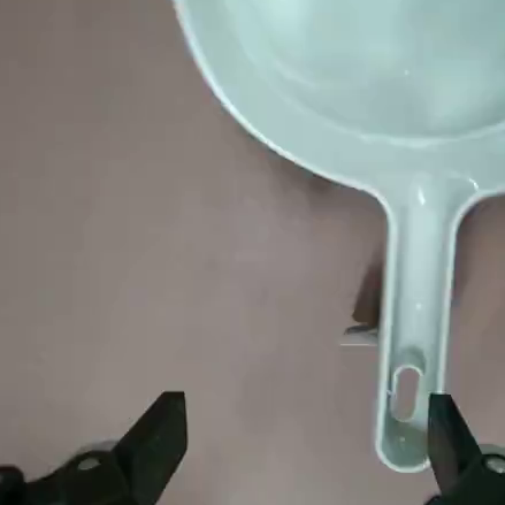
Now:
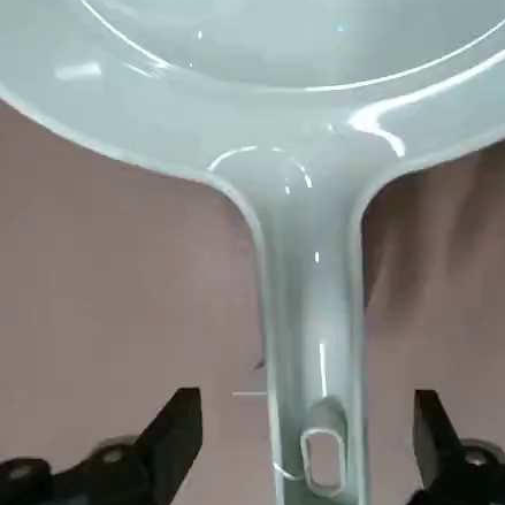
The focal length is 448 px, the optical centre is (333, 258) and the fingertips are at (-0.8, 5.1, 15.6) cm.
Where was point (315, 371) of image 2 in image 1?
[408, 325]
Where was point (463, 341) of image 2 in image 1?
[493, 323]
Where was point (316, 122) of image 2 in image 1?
[425, 162]
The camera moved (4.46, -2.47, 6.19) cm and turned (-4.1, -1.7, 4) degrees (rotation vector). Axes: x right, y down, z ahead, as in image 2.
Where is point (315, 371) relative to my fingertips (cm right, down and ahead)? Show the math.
Match in image 1: (408, 325)
Lens distortion: small
Corrected for the turn = (408, 325) rotated by (4.1, 1.7, -4) degrees = (424, 287)
Shift in x = 424 - 315 = 109 px
Pixels from centre = 424 - 333 = 91 px
Depth = (focal length × move right - pixels from centre × move ahead) / shift = (448 × 4.46 - 91 × 6.19) / 109 = (1998.08 - 563.29) / 109 = 1434.79 / 109 = 13.2 cm
Right of the camera = (x - centre x) × depth / focal length = (315 - 333) × 13.2 / 448 = -0.5 cm
Down from the camera = (y - centre y) × depth / focal length = (371 - 258) × 13.2 / 448 = 3.3 cm
Offset = (right, down, depth) - fingertips = (-0.5, 3.3, 13.2) - (-0.8, 5.1, 15.6) = (0.3, -1.8, -2.4) cm
Would closing now pinch that exact spot? no
